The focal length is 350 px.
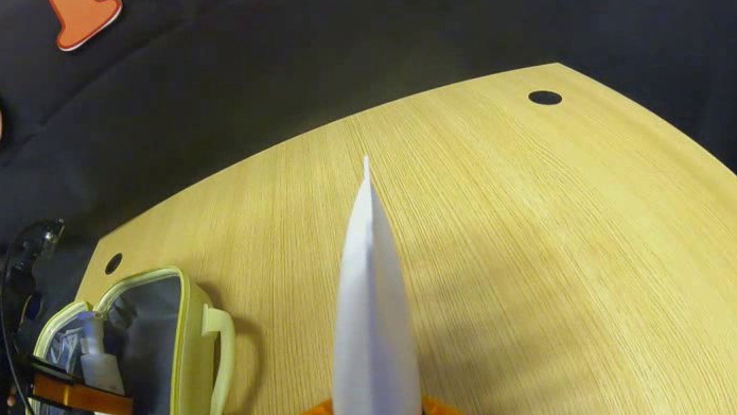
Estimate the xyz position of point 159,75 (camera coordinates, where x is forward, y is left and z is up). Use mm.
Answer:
(407, 310, 238)

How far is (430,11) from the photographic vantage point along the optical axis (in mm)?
442

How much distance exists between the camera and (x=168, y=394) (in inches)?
11.23

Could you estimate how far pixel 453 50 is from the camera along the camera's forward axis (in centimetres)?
51.3

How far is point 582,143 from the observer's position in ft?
1.271

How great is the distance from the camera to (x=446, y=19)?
0.459m

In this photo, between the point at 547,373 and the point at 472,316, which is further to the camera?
the point at 472,316

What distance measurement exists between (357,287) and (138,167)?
0.612m

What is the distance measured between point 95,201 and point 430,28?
718mm

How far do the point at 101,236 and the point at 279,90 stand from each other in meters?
0.554

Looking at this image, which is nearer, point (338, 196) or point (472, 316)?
point (472, 316)

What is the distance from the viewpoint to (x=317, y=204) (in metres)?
0.454

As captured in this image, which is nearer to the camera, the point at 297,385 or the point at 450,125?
the point at 297,385

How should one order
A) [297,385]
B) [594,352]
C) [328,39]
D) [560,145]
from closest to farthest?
1. [594,352]
2. [297,385]
3. [560,145]
4. [328,39]

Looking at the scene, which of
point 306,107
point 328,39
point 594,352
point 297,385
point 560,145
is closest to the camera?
point 594,352

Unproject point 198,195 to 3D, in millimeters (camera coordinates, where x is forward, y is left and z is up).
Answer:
(584, 317, 34)

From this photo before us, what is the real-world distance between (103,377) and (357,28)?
61.7cm

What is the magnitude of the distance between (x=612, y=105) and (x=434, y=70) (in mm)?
311

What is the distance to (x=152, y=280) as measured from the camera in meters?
0.348

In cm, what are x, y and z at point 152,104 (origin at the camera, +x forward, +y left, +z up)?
(44.0, 34.0, 19.9)

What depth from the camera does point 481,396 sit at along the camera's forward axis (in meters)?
0.220

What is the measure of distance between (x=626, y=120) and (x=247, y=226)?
1.977 feet

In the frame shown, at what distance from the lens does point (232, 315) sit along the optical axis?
1.181 feet
